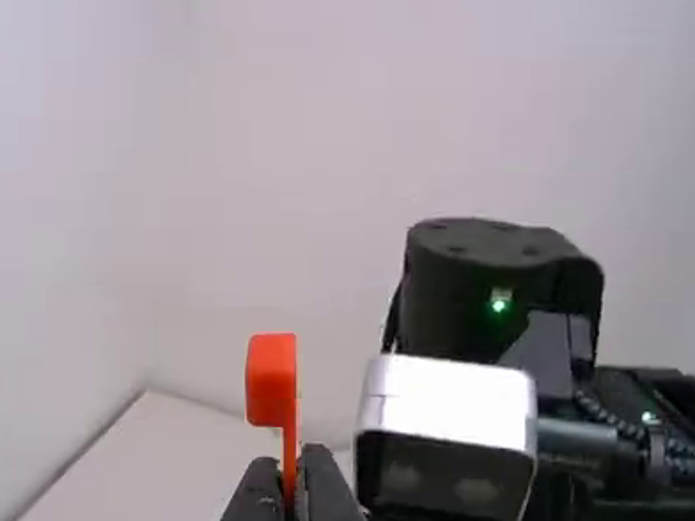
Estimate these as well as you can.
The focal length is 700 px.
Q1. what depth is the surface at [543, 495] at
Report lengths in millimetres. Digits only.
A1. 182

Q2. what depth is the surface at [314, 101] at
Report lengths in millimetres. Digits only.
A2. 916

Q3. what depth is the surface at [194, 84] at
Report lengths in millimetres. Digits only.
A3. 939

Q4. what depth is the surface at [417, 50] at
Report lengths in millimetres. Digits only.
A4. 872

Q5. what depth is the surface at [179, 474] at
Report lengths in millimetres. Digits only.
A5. 925

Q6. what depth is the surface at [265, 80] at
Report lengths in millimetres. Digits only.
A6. 921

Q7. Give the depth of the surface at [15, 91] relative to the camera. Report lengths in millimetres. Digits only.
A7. 611

